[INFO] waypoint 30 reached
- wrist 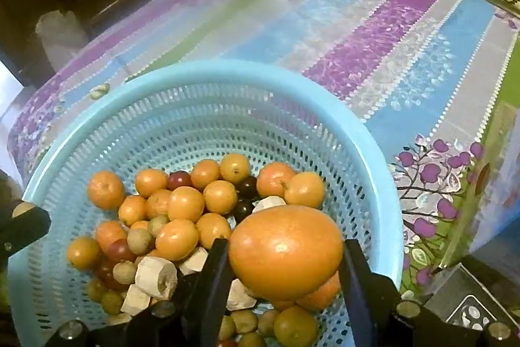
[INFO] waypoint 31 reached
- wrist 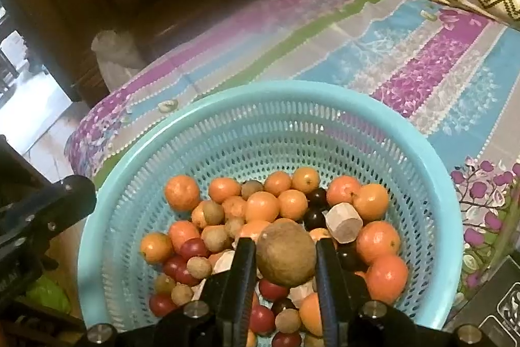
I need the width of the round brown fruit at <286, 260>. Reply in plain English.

Somewhere near 2.1 cm.

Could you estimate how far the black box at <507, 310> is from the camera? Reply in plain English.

That's 16.5 cm.

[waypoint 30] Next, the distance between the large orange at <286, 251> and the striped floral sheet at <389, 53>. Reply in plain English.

Estimated: 40.2 cm.

